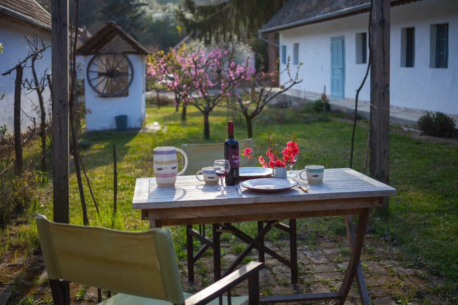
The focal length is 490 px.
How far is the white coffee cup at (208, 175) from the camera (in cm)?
313.9
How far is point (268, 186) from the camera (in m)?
2.969
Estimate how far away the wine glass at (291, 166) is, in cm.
320.9
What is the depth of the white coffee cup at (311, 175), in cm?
307.2
